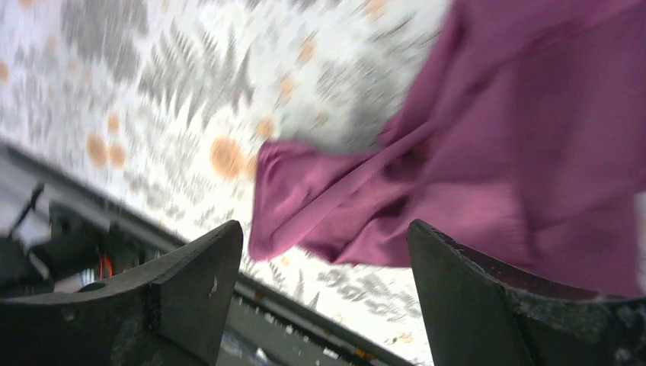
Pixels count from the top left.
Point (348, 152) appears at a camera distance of twenty-seven centimetres.
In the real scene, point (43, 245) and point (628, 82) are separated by fifty-seven centimetres, point to point.
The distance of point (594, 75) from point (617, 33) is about two centimetres.
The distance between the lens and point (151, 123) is thirty-six centimetres.
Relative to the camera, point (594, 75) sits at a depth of eighteen centimetres.
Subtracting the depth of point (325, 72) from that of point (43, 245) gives fourteen centimetres.
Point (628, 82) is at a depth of seventeen centimetres.
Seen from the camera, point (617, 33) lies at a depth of seventeen centimetres.
